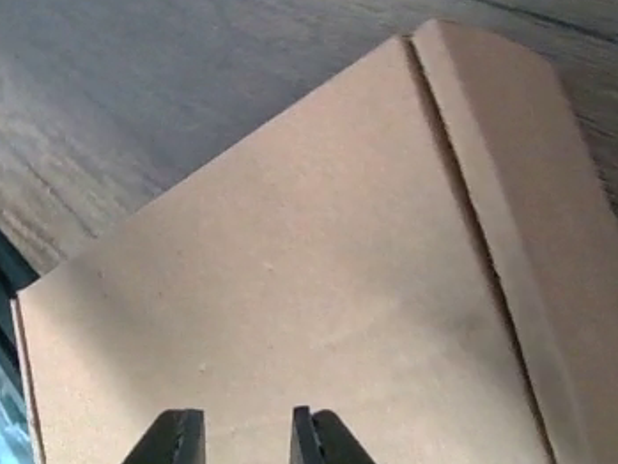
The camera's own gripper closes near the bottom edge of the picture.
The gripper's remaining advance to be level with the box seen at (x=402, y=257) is 36 mm.
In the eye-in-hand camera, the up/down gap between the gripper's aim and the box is 10 mm up.
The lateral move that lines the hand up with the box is 28 mm right.
